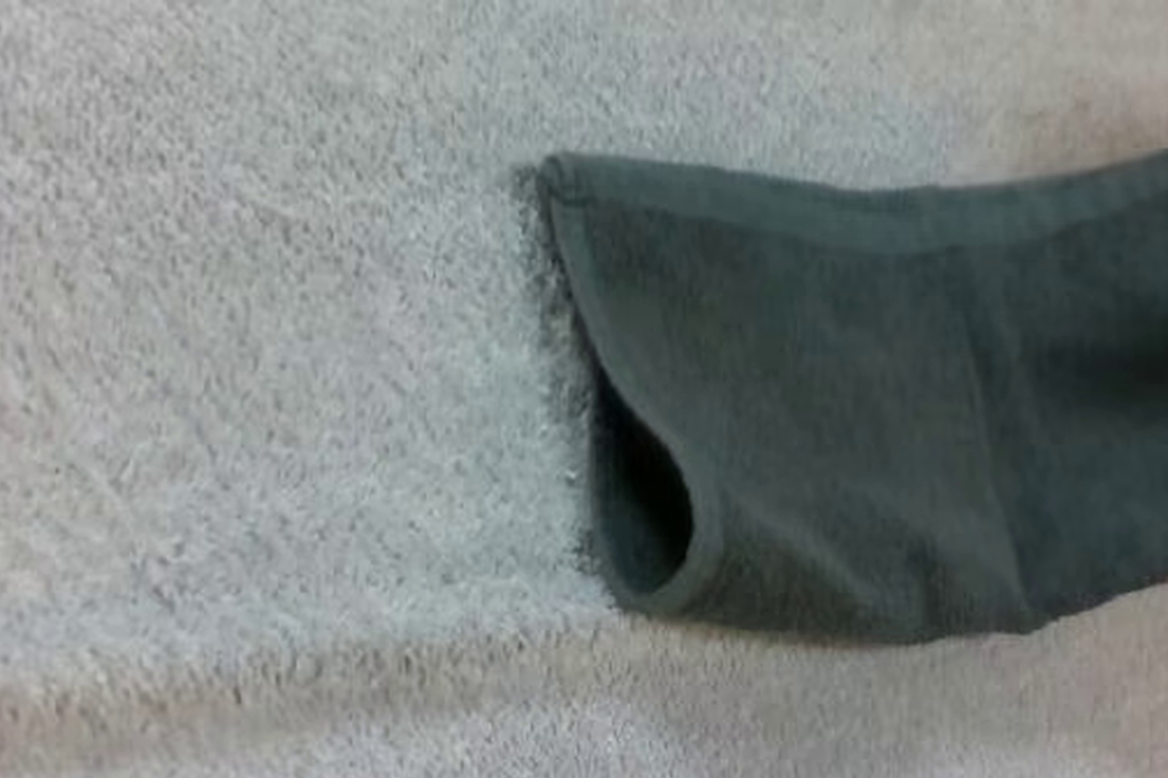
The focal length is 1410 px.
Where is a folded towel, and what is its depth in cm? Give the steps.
Position in the image: (951, 443)
Opposite edges: (972, 188), (1028, 631)
Span in the image = sqrt((1028 - 972)^2 + (631 - 188)^2) = 447 px
Physical span: about 14.5 cm
Depth = focal length * physical span / span in the image = 1410 * 14.5 / 447 = 45.7 cm
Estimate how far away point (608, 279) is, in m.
0.367
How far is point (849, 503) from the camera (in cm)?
39.5
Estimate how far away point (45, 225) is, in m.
0.288
